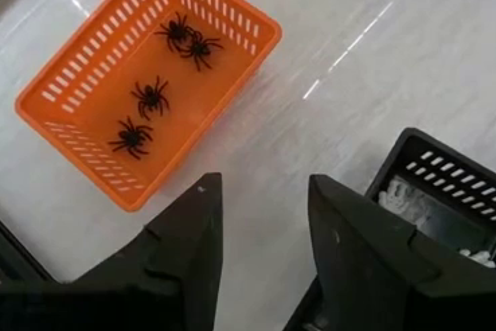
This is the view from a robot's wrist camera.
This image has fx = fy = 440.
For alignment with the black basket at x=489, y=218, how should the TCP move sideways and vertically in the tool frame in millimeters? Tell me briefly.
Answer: Just 162 mm right and 104 mm down.
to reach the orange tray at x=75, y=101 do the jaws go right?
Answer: no
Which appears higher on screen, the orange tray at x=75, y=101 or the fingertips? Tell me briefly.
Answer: In the image, the orange tray at x=75, y=101 appears higher than the fingertips.
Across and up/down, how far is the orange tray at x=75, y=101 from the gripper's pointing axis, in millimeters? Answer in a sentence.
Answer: Move the gripper 124 mm left and 45 mm down.
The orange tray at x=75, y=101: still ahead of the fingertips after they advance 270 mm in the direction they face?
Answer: no
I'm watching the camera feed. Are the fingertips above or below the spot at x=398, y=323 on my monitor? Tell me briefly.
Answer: The fingertips appear above the spot at x=398, y=323 in the photo.
